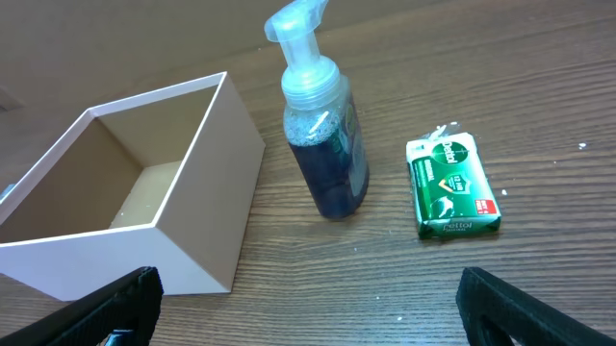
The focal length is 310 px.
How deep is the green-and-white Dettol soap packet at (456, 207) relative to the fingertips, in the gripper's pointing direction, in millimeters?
Around 122 millimeters forward.
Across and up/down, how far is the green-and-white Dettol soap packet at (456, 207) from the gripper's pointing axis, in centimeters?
It's 10.8 centimeters right and 4.5 centimeters down in the gripper's frame.
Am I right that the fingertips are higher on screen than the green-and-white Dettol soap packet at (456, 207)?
No.
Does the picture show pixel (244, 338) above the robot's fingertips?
No.
